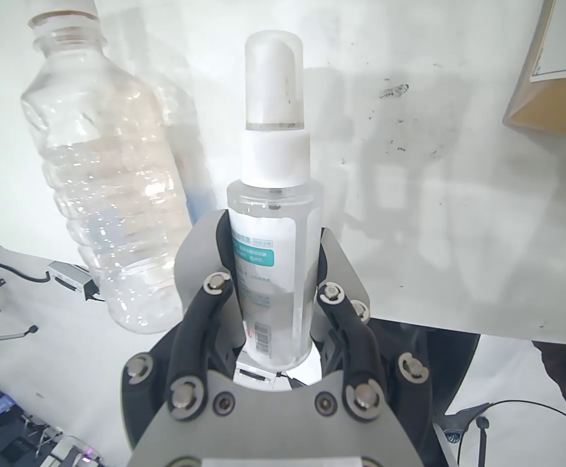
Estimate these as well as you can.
3D dist the spray bottle at pixel 274,189 to point 123,19 (cm): 13
the spray bottle at pixel 274,189 camera distance (cm): 9
farther from camera (point 110,461 vs point 123,19): point 110,461
closer: point 98,1 or point 461,344: point 98,1
farther from lens, point 409,36 or point 131,337: point 131,337
camera-to-point 494,424 distance (cm): 112
